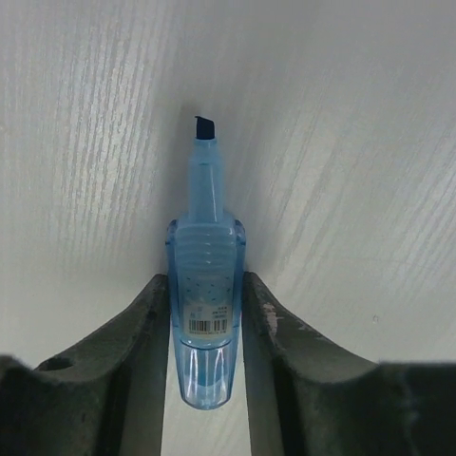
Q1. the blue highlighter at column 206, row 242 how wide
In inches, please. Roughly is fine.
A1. 1in

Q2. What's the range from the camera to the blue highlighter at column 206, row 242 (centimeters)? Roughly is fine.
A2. 13cm

